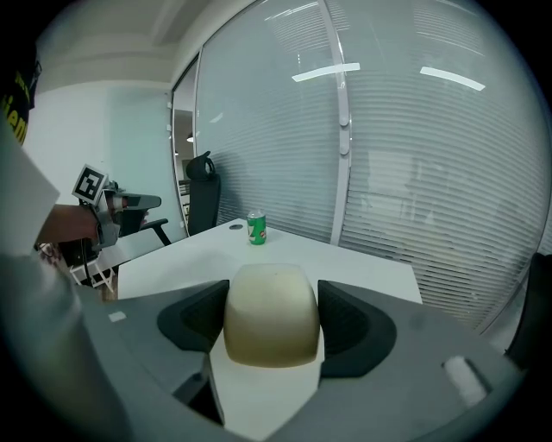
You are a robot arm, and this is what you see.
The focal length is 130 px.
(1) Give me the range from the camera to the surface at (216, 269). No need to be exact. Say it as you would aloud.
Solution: thirty-three centimetres
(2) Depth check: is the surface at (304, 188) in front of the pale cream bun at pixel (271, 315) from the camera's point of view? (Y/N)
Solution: N
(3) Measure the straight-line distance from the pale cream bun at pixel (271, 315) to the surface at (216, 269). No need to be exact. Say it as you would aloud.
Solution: thirty-three centimetres
